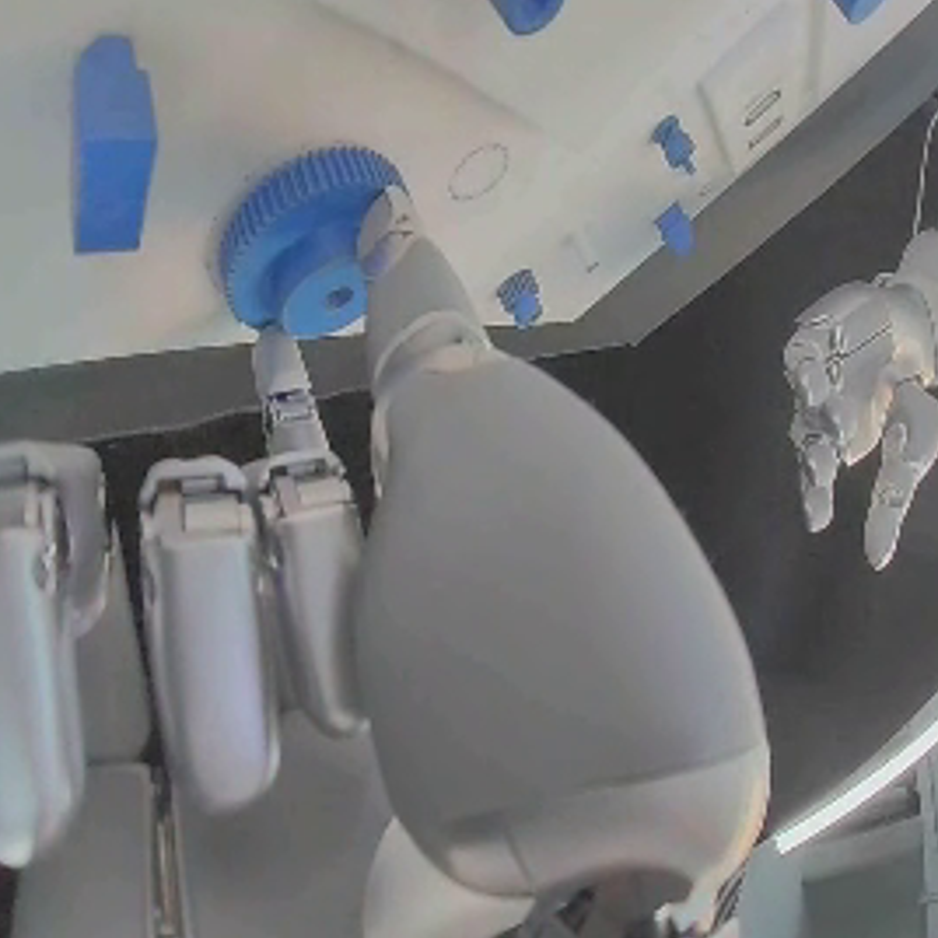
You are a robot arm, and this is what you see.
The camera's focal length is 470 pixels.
Query: position of the gear wrt camera, x right, y forward, z up, units centimeters?
Result: [-2.8, 11.6, 3.5]
